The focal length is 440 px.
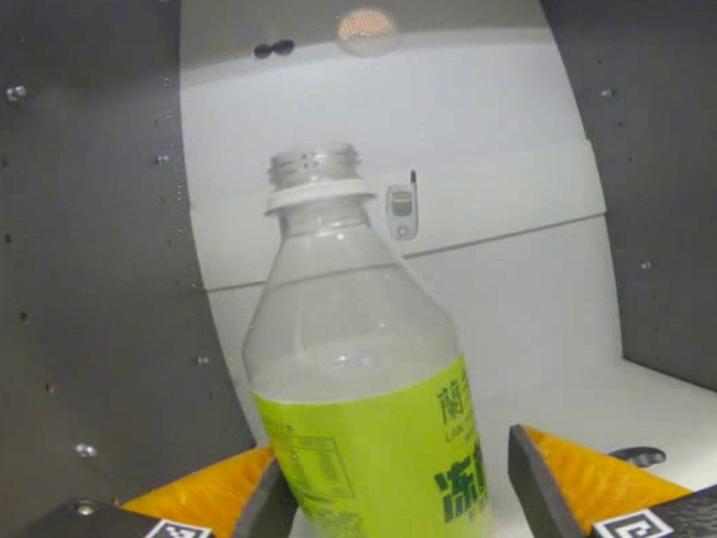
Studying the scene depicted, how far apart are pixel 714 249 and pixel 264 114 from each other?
0.384 metres

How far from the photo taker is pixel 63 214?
0.548ft

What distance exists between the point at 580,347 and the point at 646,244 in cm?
13.4

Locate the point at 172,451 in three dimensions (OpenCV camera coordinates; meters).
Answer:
(-0.112, 0.127, 0.220)

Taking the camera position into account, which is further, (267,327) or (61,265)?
(61,265)

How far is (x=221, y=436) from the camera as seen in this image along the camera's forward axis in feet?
0.991

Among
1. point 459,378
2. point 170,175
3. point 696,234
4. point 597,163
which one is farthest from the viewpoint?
point 597,163

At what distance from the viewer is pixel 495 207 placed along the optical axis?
14.27 inches

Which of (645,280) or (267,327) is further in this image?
(645,280)

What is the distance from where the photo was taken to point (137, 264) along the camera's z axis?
0.239m

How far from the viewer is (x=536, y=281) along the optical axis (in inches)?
14.57

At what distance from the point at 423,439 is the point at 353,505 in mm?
32

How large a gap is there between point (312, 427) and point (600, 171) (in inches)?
15.00

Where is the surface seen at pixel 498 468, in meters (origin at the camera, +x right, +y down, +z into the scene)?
(0.095, 0.166, 0.267)

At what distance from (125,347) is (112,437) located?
59mm

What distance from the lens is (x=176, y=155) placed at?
326mm

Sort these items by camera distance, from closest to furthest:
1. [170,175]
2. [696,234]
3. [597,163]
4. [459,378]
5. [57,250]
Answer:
[459,378] → [57,250] → [696,234] → [170,175] → [597,163]

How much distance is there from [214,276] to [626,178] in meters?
0.372

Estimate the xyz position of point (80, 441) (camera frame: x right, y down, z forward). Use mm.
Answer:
(-117, 87, 139)

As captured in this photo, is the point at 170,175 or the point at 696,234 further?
the point at 170,175

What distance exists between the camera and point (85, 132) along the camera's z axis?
0.613 feet

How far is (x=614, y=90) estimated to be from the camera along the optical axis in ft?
0.949

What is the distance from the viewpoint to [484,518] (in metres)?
0.124
